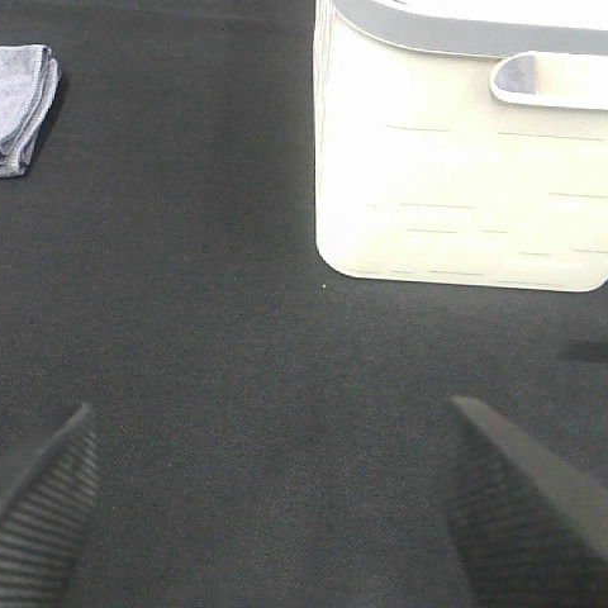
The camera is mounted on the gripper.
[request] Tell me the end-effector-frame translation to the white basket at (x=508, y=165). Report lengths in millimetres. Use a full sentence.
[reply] The fingertips will meet the white basket after a gripper-frame move of 143 millimetres right, 6 millimetres up and 255 millimetres forward.
